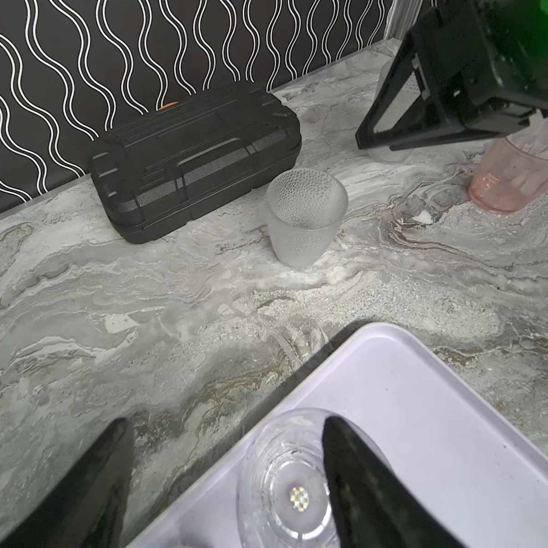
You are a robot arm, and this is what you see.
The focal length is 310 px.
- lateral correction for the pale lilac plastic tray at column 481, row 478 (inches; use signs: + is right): +7.2
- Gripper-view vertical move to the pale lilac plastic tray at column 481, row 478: down
